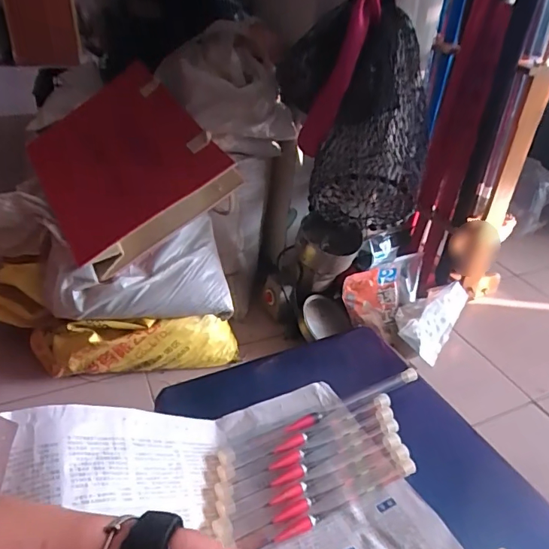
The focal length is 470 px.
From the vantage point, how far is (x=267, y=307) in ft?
3.928

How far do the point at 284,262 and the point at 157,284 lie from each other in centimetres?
39.8

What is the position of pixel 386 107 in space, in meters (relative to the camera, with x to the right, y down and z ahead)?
(0.245, -0.363, 1.021)

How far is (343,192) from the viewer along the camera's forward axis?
1.135 metres

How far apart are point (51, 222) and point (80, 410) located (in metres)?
0.698

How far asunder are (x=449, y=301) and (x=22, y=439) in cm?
100.6

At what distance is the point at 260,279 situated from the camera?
1337 mm

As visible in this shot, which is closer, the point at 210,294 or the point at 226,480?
the point at 226,480

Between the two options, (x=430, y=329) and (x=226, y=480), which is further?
(x=430, y=329)

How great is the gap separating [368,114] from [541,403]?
0.751m

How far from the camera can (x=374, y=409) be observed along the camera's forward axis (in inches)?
20.28

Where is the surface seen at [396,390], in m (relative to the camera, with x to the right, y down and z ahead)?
(0.143, 0.136, 0.548)

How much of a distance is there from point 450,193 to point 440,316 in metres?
0.343

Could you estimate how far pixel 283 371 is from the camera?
55.0 centimetres

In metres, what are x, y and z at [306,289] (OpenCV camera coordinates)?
(0.076, 0.037, 1.118)

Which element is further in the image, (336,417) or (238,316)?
(238,316)

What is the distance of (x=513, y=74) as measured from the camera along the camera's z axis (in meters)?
1.018

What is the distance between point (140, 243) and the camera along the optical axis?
949mm

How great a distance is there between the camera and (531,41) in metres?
1.025

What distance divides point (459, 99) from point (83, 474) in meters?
1.219

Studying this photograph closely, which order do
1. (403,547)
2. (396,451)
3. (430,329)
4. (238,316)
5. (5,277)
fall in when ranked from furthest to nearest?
(238,316) > (430,329) > (5,277) > (396,451) > (403,547)

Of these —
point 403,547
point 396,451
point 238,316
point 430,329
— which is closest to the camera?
point 403,547

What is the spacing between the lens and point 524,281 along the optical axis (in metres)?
1.511
